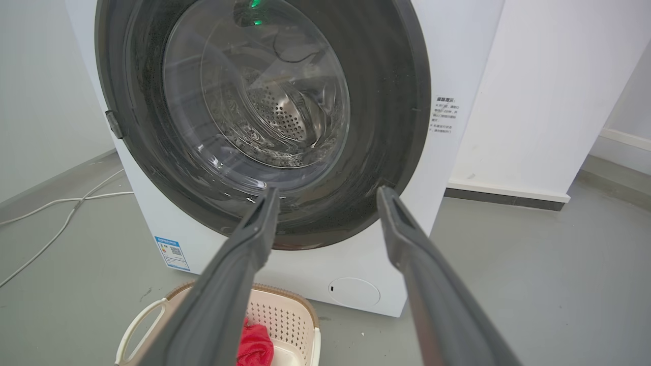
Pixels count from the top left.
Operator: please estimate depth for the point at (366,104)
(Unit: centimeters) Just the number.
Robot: 31.6
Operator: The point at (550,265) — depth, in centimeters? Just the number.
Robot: 73.9
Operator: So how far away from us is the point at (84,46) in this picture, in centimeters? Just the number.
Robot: 38.9
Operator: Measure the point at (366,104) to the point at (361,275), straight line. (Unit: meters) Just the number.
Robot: 0.357
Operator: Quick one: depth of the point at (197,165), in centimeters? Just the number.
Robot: 45.8
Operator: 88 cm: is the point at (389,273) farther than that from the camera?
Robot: No.
